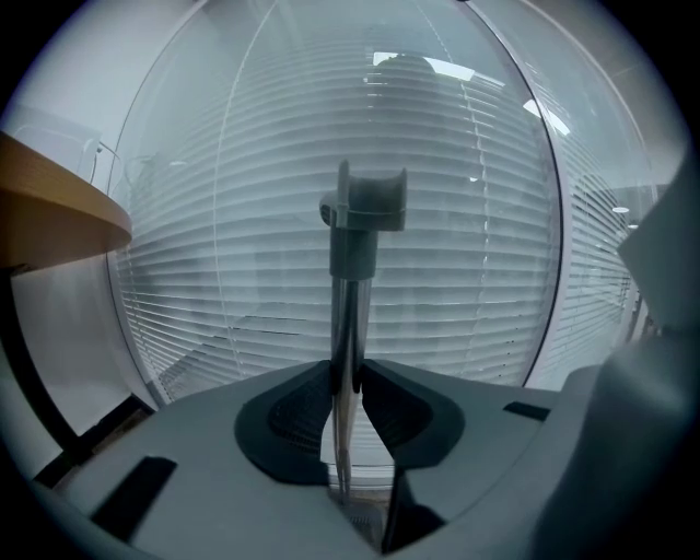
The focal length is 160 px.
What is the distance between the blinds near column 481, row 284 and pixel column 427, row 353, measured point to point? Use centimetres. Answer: around 11.7 centimetres
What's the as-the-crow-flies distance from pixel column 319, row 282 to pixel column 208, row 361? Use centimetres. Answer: around 28.2 centimetres
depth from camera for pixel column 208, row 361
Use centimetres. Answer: around 23.5 centimetres
